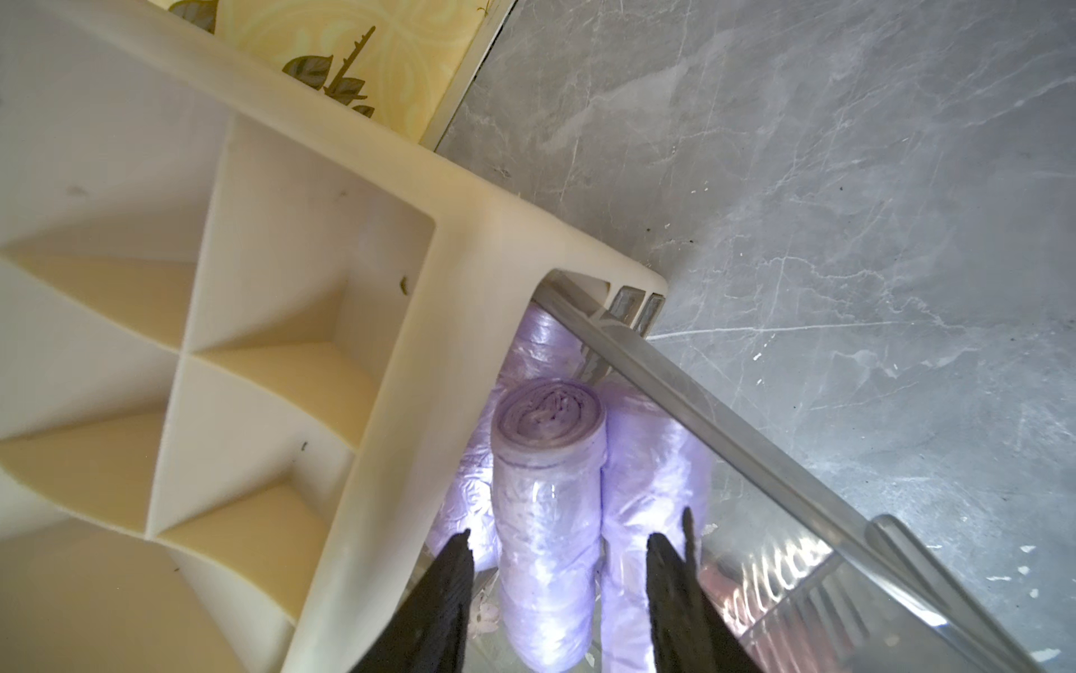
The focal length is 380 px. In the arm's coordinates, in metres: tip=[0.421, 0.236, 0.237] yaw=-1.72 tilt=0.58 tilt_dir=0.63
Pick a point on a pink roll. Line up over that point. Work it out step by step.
Pink roll: pixel (468, 506)
Spot straight below the gripper: (672, 388)
Error right in the picture ≈ -0.047 m
Error up in the picture ≈ -0.011 m
Picture right, in the arm's axes = (cos(yaw), sin(yaw)) = (cos(-1.72), sin(-1.72)) = (-0.149, -0.989)
Picture up, in the arm's axes = (-sin(yaw), cos(yaw)) = (0.989, -0.149)
Move = error right × picture right + error up × picture up = -0.047 × (-0.149, -0.989) + (-0.011) × (0.989, -0.149) = (-0.004, 0.048) m
Goal = tip + move = (0.421, 0.236) + (-0.004, 0.048) = (0.417, 0.284) m
Length of the move = √((-0.004)² + 0.048²) = 0.048 m
Lined up already (within 0.02 m)? 0.048 ≥ 0.02, so no
